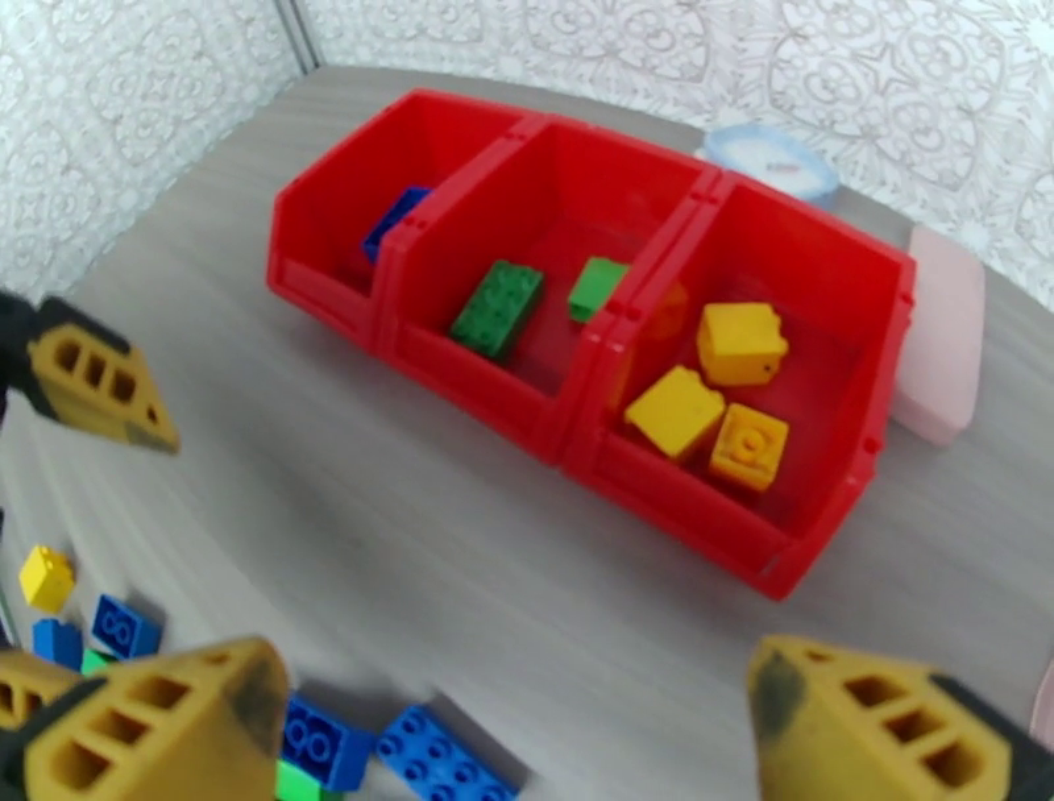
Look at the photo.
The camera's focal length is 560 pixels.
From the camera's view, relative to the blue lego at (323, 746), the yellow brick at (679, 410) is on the right.
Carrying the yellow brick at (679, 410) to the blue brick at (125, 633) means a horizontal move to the left in the frame.
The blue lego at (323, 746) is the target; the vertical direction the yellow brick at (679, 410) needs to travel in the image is down.
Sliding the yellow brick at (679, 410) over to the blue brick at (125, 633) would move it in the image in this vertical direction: down.
